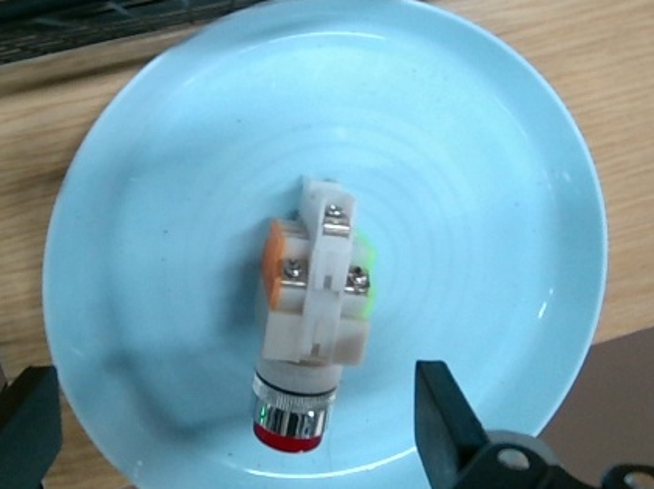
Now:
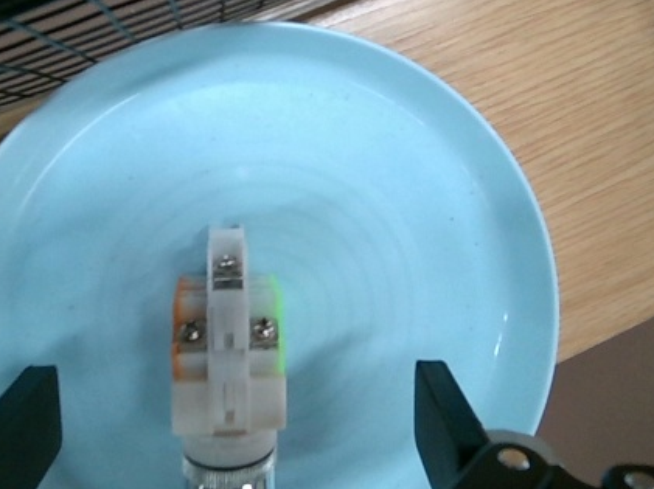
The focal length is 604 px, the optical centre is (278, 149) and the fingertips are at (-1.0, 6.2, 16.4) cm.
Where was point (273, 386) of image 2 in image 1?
[357, 329]
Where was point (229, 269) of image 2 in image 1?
[336, 218]
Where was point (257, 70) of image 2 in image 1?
[372, 39]
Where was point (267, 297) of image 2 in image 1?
[361, 248]
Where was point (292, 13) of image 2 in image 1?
out of view
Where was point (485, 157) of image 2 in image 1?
[561, 154]
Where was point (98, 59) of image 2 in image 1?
[238, 7]
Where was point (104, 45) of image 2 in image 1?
out of view
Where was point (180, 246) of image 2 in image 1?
[274, 190]
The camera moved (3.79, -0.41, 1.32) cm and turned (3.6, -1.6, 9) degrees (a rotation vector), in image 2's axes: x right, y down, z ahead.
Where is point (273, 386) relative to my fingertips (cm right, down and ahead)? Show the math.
In image 1: (357, 329)
Lens distortion: small
With the camera's turn undone = (357, 329) rotated by (-3.6, 1.6, -9) degrees = (407, 356)
Shift in x = 407 - 273 = 134 px
Pixels from centre = 407 - 278 = 129 px
Depth = (focal length × move right - pixels from centre × move ahead) / shift = (604 × 3.79 - 129 × 1.32) / 134 = (2289.16 - 170.28) / 134 = 2118.88 / 134 = 15.8 cm
Right of the camera = (x - centre x) × depth / focal length = (273 - 278) × 15.8 / 604 = -0.1 cm
Down from the camera = (y - centre y) × depth / focal length = (386 - 149) × 15.8 / 604 = 6.2 cm
Offset = (right, down, depth) - fingertips = (-0.1, 6.2, 15.8) - (-1.0, 6.2, 16.4) = (0.9, 0.0, -0.6) cm
Between the fingers? yes
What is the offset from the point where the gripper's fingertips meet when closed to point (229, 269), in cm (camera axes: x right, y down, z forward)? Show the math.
In image 1: (336, 218)
Lens distortion: small
With the camera's turn undone = (336, 218) rotated by (-3.6, 1.6, -9) degrees = (367, 245)
Shift in x = 367 - 229 = 138 px
Pixels from centre = 367 - 278 = 89 px
Depth = (focal length × move right - pixels from centre × move ahead) / shift = (604 × 3.79 - 89 × 1.32) / 138 = (2289.16 - 117.48) / 138 = 2171.68 / 138 = 15.7 cm
Right of the camera = (x - centre x) × depth / focal length = (229 - 278) × 15.7 / 604 = -1.3 cm
Down from the camera = (y - centre y) × depth / focal length = (269 - 149) × 15.7 / 604 = 3.1 cm
Offset = (right, down, depth) - fingertips = (-1.3, 3.1, 15.7) - (-1.0, 6.2, 16.4) = (-0.3, -3.1, -0.7) cm
Between the fingers? no
